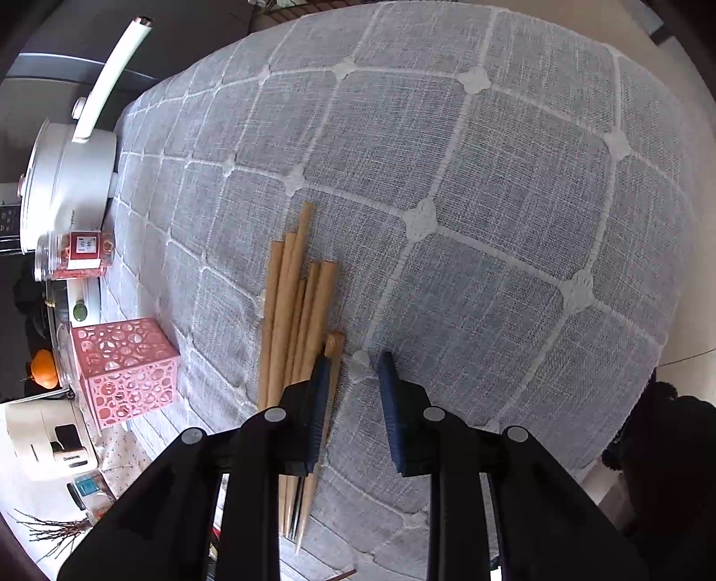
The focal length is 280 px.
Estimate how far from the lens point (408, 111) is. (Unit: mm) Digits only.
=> 99
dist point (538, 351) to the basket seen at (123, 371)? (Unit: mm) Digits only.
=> 260
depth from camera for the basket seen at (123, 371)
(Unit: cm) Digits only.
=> 15.3
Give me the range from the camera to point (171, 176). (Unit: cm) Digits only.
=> 19.3
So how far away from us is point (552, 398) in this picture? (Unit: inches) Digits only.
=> 3.3
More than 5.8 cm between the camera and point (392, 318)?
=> yes
